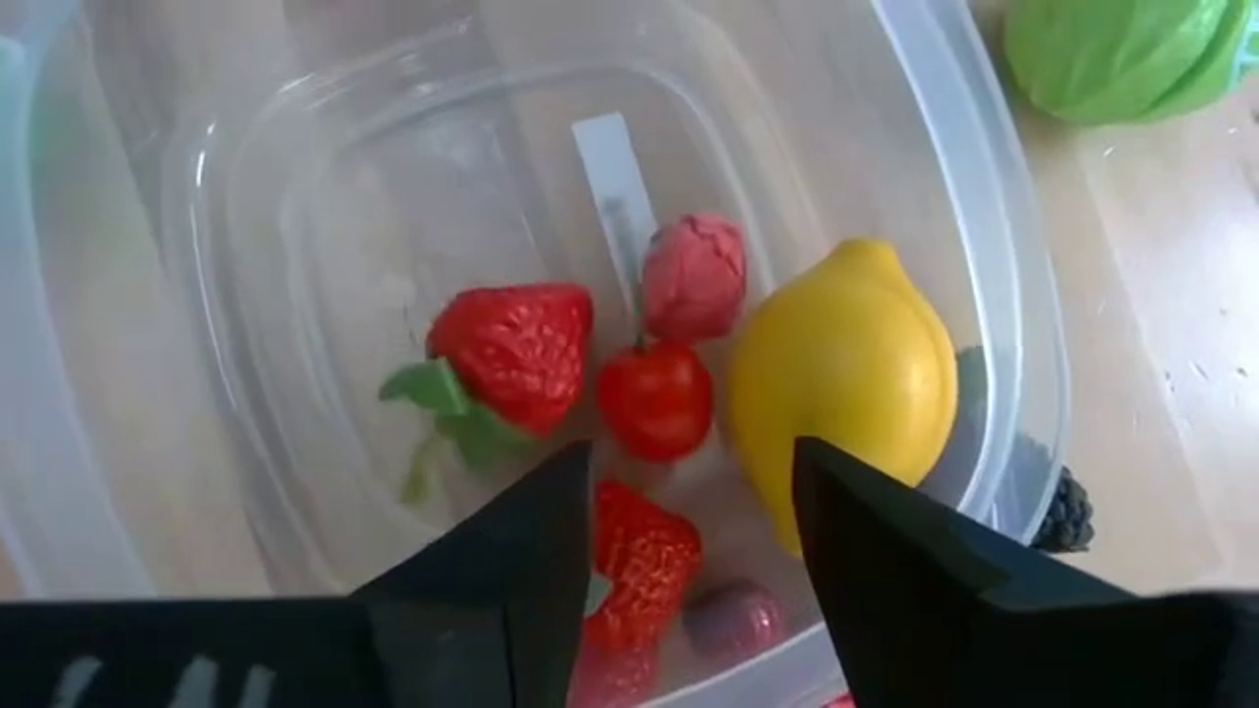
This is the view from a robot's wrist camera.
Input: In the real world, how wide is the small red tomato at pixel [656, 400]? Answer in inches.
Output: about 0.9 inches
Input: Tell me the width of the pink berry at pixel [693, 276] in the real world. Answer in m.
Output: about 0.021 metres
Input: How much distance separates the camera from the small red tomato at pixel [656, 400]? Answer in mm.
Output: about 125 millimetres
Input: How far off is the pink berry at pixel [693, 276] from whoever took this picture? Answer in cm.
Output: about 12.7 centimetres
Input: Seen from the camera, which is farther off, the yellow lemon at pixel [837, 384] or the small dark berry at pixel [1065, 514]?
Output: the small dark berry
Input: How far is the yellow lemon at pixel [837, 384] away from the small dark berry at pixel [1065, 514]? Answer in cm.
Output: about 7.4 centimetres
